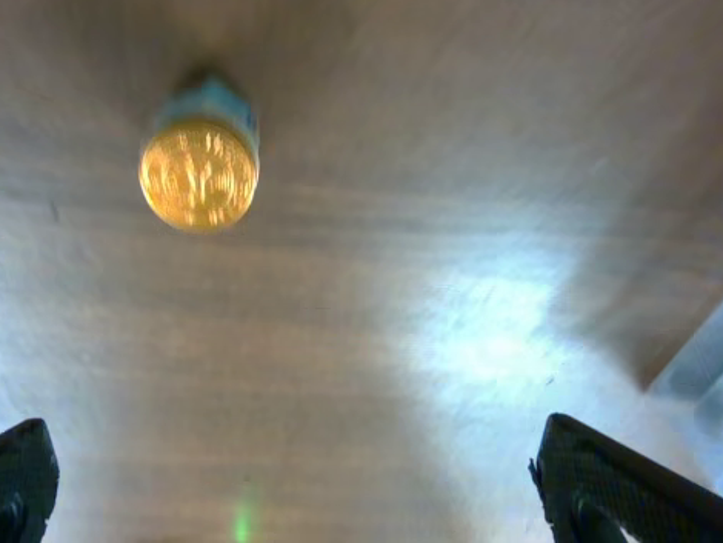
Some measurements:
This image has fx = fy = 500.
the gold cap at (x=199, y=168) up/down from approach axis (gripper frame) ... Up 1.1 inches
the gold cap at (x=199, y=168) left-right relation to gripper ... Left
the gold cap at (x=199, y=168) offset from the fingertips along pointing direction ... 3.7 inches
